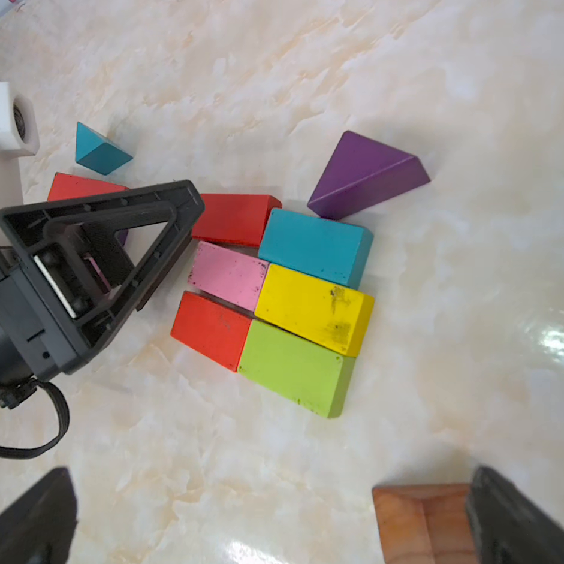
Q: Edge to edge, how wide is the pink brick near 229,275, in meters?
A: The span of the pink brick near 229,275 from edge to edge is 0.029 m.
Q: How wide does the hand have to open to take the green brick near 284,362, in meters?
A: Edge to edge, the green brick near 284,362 spans 0.030 m.
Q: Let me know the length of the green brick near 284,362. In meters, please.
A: Taking its longest dimension, the green brick near 284,362 measures about 0.061 m.
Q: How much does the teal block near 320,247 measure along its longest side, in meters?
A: The physical length of the teal block near 320,247 comes to roughly 0.061 m.
